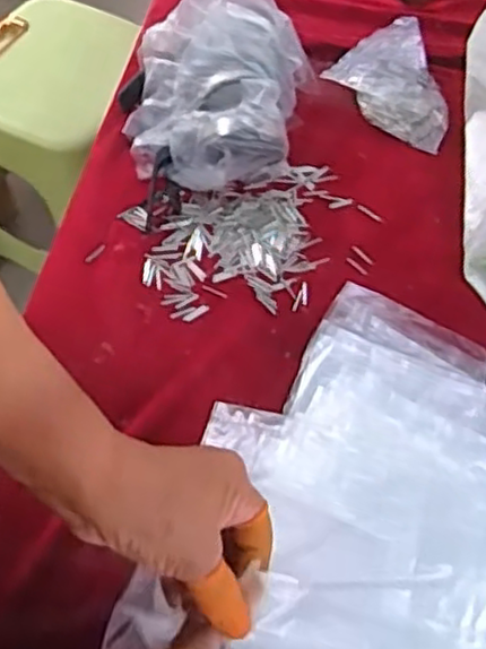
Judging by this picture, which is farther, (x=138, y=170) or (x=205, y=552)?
(x=138, y=170)

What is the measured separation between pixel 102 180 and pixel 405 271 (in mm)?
260

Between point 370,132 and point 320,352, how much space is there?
23.1 cm

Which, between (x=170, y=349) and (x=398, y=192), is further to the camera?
(x=398, y=192)

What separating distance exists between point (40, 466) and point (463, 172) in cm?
43.9

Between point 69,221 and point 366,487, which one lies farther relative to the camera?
point 69,221

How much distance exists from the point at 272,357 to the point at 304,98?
0.27 metres

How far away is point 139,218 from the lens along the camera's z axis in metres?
0.62

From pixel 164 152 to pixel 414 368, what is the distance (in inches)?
9.97

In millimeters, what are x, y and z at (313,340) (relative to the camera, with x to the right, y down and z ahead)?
(50, 10, 559)

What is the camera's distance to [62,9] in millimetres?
1148

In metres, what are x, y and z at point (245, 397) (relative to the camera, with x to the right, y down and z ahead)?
(0.001, 0.049, 0.545)

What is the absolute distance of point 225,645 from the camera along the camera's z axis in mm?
420

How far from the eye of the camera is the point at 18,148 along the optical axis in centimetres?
104.6

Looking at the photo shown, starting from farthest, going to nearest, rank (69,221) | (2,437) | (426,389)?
1. (69,221)
2. (426,389)
3. (2,437)

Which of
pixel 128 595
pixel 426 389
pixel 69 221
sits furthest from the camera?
pixel 69 221

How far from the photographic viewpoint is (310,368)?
1.796 feet

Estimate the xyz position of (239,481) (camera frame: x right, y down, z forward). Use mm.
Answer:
(-3, 79, 409)

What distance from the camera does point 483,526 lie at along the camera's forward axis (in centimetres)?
49.3

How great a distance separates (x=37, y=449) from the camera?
36.8cm

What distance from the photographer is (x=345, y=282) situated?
586mm

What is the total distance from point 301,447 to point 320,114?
316mm

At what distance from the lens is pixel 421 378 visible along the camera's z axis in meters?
0.55
